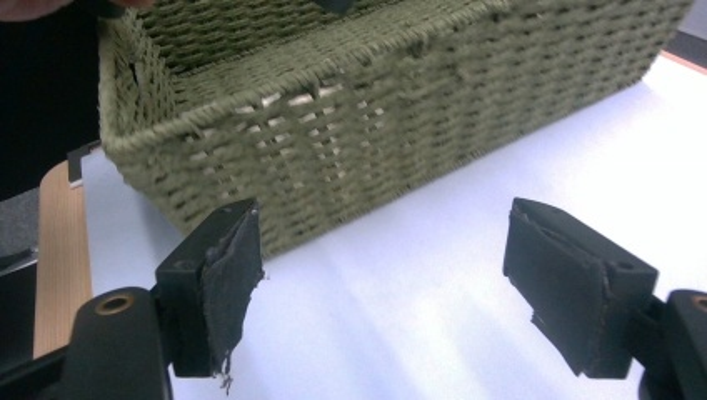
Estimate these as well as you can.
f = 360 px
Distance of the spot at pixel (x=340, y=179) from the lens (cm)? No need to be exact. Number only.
21

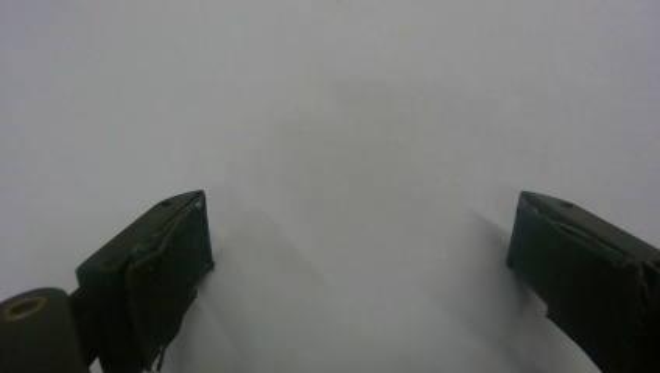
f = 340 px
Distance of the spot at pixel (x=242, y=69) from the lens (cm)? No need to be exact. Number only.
14

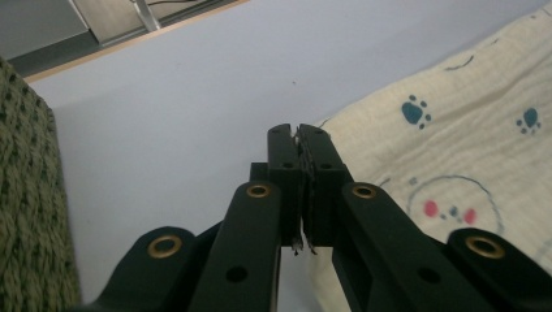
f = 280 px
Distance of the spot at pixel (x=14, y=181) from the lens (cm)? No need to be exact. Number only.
13

